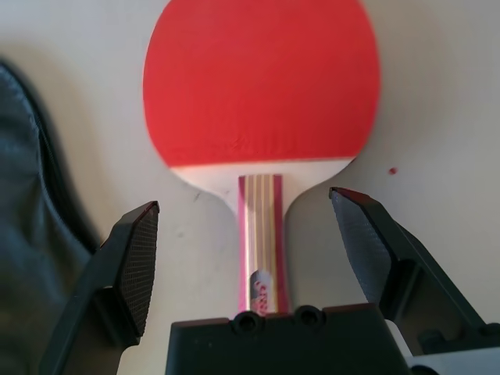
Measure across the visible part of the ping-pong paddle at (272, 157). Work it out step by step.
Physical size ≈ 12.4 cm
Opposite edges: (162, 157), (354, 157)
Size in the image = 354 - 162 = 192 px
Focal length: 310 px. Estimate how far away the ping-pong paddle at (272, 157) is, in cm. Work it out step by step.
Distance = focal length × physical size / size in the image = 310 × 12.4 / 192 = 20.0 cm
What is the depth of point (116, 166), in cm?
22.4
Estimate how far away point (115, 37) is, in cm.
23.6
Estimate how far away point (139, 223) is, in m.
0.106
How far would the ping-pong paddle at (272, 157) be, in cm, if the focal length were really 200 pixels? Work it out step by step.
Distance = focal length × physical size / size in the image = 200 × 12.4 / 192 = 12.9 cm
